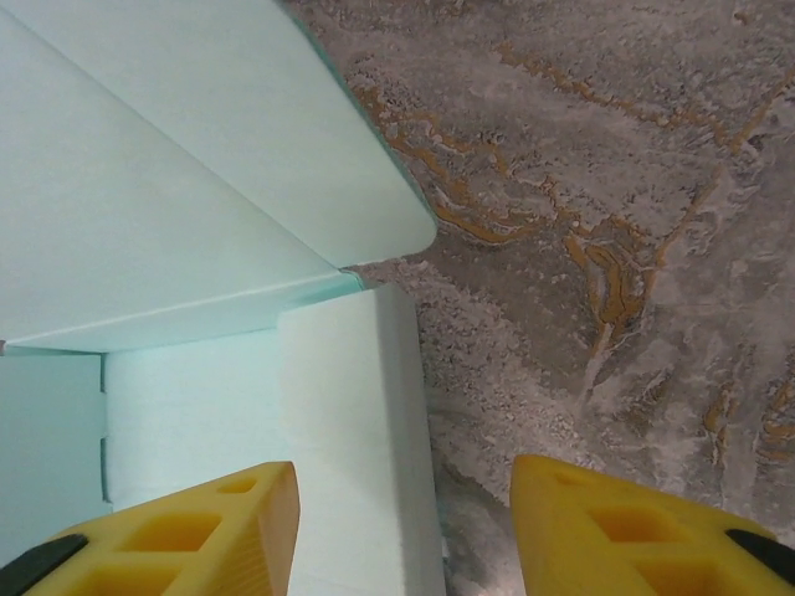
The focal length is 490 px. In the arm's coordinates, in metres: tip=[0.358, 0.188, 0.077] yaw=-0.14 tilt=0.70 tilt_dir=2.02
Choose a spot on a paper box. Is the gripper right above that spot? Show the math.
Paper box: at (194, 174)
Spot straight below the gripper: (487, 436)
Offset right in the picture ≈ -0.019 m
Offset up in the picture ≈ 0.053 m
Picture right, in the arm's axes = (cos(yaw), sin(yaw)) = (cos(-0.14), sin(-0.14)) = (0.990, -0.140)
Picture up, in the arm's axes = (-sin(yaw), cos(yaw)) = (0.140, 0.990)
Move = offset right × picture right + offset up × picture up = -0.019 × (0.990, -0.140) + 0.053 × (0.140, 0.990) = (-0.011, 0.055) m
Goal = tip + move = (0.358, 0.188) + (-0.011, 0.055) = (0.347, 0.243) m
Distance to move = √((-0.011)² + 0.055²) = 0.056 m
Lined up (within 0.02 m)? 0.056 ≥ 0.02, so no
